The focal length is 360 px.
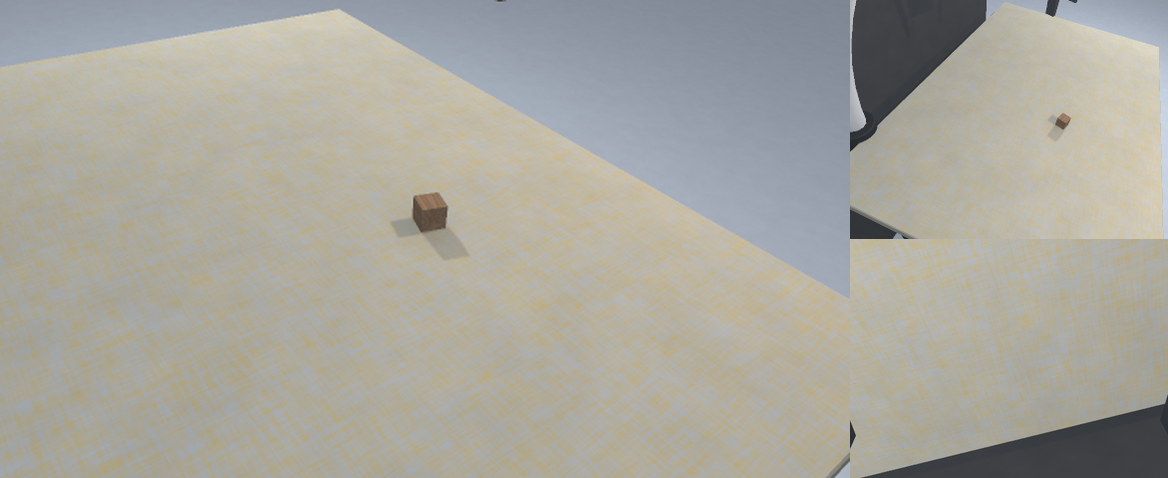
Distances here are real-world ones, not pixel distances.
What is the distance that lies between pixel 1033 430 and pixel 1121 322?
0.657ft

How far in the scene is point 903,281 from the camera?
0.374 meters

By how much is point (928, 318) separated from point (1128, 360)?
0.823 ft

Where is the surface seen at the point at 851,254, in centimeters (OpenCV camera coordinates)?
(-15.7, -10.4, 35.5)

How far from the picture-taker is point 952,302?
15.40 inches

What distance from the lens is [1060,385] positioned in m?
0.468

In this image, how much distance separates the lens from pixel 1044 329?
41.7 cm

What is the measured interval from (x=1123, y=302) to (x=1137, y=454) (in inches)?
10.71

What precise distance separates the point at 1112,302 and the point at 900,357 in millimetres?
257

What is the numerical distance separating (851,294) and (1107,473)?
0.433m

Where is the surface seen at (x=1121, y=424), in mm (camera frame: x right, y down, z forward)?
(193, 113, 609)

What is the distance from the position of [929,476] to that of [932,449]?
0.142 meters

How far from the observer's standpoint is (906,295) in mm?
384

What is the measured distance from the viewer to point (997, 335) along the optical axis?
41.9 cm

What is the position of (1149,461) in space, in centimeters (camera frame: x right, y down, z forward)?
(21.3, 15.6, 54.0)

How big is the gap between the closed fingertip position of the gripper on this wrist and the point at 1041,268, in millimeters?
298

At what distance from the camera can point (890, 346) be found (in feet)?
1.378

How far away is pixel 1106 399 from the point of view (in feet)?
1.596

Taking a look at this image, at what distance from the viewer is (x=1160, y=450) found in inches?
21.59
